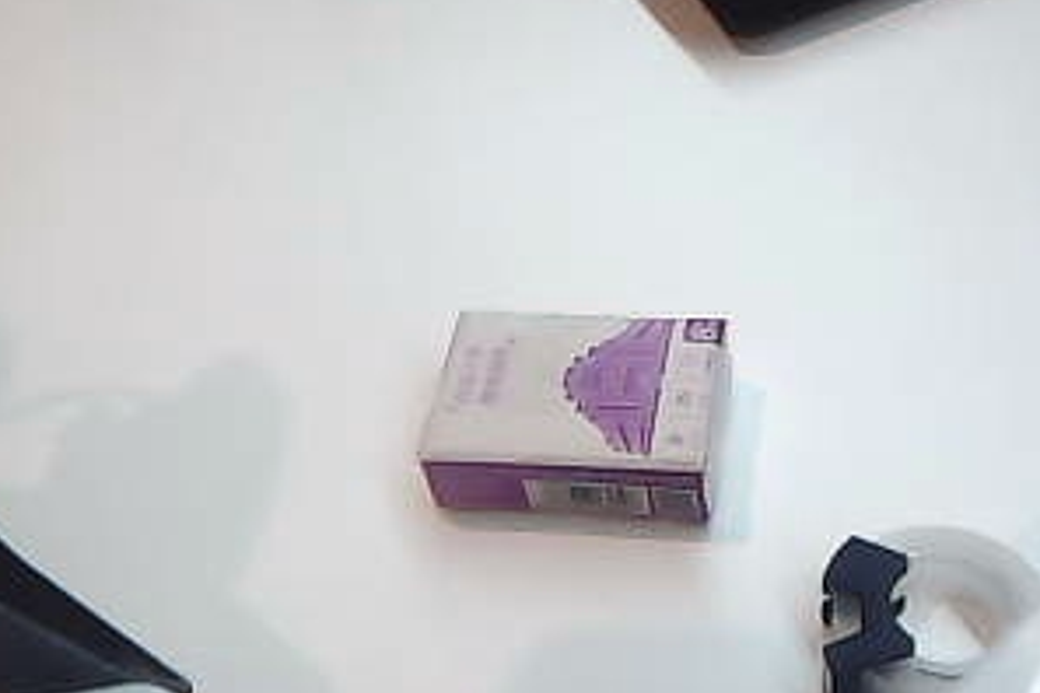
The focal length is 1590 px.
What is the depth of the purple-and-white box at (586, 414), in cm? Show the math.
Real span ≈ 7.4 cm
Opposite edges: (434, 405), (721, 422)
Span in the image = √((721 − 434)² + (422 − 405)²) = 288 px
Distance from the camera = focal length × real span ÷ span in the image = 1590 × 7.4 ÷ 288 = 40.9 cm
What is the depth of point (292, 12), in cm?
60.4
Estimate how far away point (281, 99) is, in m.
0.57
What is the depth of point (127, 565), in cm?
43.5
